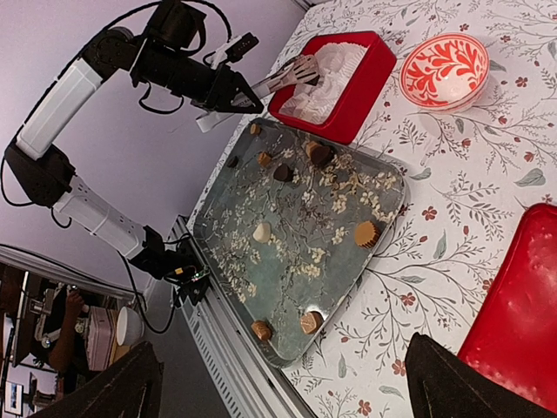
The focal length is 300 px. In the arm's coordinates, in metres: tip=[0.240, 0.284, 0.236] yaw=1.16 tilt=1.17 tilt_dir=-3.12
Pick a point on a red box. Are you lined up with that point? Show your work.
Red box: pixel (341, 126)
Going straight down, the gripper lands at: (454, 346)
Offset right in the picture: about -0.065 m
Offset up in the picture: about 0.302 m
Picture right, in the arm's axes = (cos(yaw), sin(yaw)) = (cos(1.16), sin(1.16)) = (0.399, 0.917)
Picture up, in the arm's axes = (-sin(yaw), cos(yaw)) = (-0.917, 0.399)
Move = offset right * picture right + offset up * picture up = -0.065 * (0.399, 0.917) + 0.302 * (-0.917, 0.399) = (-0.303, 0.061) m
Goal = tip + move = (0.240, 0.284) + (-0.303, 0.061) = (-0.063, 0.345) m
Length of the move = sqrt((-0.303)^2 + 0.061^2) = 0.309 m
Lined up (within 0.02 m)? 0.309 >= 0.02, so no
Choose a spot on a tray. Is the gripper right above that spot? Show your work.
Tray: pixel (310, 265)
Going straight down, the gripper lands at: (454, 346)
Offset right in the picture: about -0.167 m
Offset up in the picture: about 0.136 m
Picture right, in the arm's axes = (cos(yaw), sin(yaw)) = (cos(1.16), sin(1.16)) = (0.399, 0.917)
Picture up, in the arm's axes = (-sin(yaw), cos(yaw)) = (-0.917, 0.399)
Move = offset right * picture right + offset up * picture up = -0.167 * (0.399, 0.917) + 0.136 * (-0.917, 0.399) = (-0.191, -0.099) m
Goal = tip + move = (0.240, 0.284) + (-0.191, -0.099) = (0.049, 0.185) m
Length of the move = sqrt((-0.191)^2 + (-0.099)^2) = 0.215 m
Lined up (within 0.02 m)? 0.215 >= 0.02, so no
